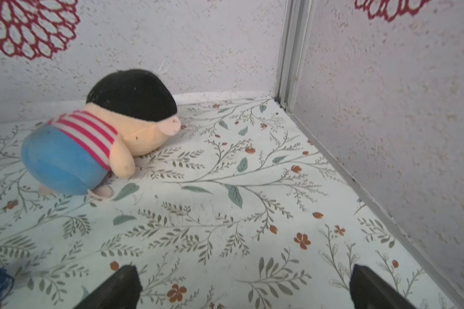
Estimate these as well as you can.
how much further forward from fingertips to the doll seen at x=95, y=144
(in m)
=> 0.152m along the approach axis.
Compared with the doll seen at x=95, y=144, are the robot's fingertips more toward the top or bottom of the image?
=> The robot's fingertips are nearer the bottom of the image than the doll seen at x=95, y=144.
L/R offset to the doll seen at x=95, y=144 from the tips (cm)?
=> 16.3cm to the left, approximately.
